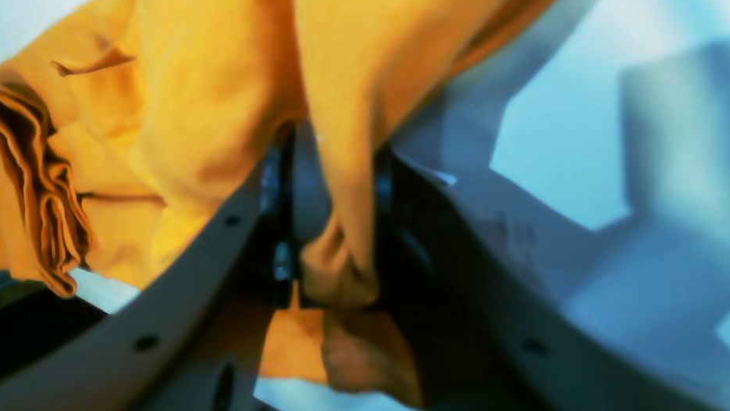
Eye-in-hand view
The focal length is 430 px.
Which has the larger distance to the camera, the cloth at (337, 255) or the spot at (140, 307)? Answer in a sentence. Looking at the cloth at (337, 255) and the spot at (140, 307), the one further back is the cloth at (337, 255).
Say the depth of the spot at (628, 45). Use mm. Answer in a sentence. The distance between the lens and the spot at (628, 45) is 86 millimeters.
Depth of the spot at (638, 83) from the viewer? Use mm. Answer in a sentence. Relative to the camera, the spot at (638, 83) sits at a depth of 87 millimeters.
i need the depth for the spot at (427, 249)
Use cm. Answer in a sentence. The range from the camera to the spot at (427, 249) is 7.8 centimeters.
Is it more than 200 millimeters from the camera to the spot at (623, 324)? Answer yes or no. no
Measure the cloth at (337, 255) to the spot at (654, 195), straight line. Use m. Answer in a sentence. Going straight from the cloth at (337, 255) to the spot at (654, 195) covers 0.067 meters.
